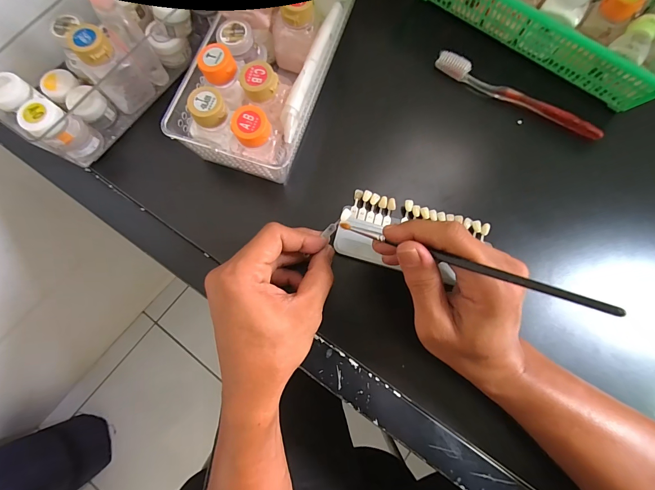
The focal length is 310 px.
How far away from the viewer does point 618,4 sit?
28.6 cm

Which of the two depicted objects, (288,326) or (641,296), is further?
(641,296)

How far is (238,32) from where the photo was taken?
0.278m

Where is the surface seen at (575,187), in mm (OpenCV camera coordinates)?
(492, -115, 626)

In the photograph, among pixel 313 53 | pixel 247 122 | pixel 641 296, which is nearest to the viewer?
pixel 247 122

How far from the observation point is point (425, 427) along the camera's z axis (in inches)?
10.74

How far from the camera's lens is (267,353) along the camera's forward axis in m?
0.220

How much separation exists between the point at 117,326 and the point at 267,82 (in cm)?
88.6

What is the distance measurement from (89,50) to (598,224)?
32.98 inches

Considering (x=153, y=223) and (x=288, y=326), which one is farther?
(x=153, y=223)

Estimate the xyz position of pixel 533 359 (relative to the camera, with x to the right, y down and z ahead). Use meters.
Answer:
(0.160, 0.089, 0.247)

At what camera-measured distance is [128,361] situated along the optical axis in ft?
3.076

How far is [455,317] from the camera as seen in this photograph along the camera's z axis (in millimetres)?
221

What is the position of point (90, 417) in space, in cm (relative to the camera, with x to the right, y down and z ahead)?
(-65.2, 47.5, 86.8)

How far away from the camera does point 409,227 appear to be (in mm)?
217

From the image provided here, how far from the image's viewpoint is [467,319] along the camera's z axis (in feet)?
0.697

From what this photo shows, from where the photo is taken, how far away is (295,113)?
270 mm

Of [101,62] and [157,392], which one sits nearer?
[101,62]

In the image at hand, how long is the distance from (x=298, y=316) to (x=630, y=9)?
41.5cm

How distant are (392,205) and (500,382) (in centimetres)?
17.2

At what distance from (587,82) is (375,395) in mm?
394

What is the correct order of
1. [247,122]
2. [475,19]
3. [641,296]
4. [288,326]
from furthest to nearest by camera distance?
[641,296]
[475,19]
[247,122]
[288,326]

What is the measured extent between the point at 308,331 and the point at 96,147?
0.908 feet
